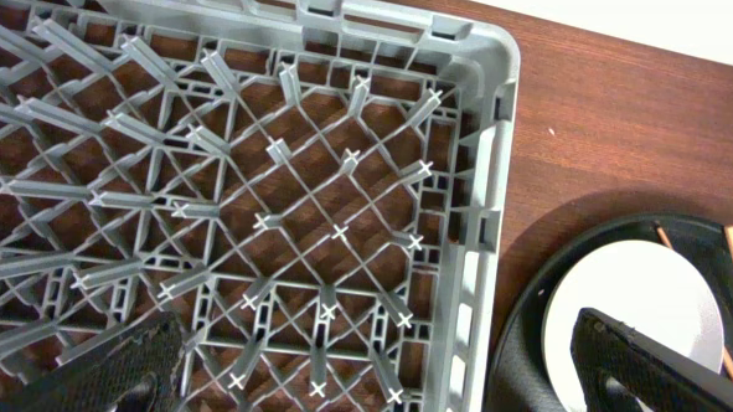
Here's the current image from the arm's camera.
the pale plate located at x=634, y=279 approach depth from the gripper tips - 0.24 m
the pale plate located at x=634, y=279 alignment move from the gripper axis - 0.25 m to the right / 0.18 m down
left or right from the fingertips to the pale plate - right
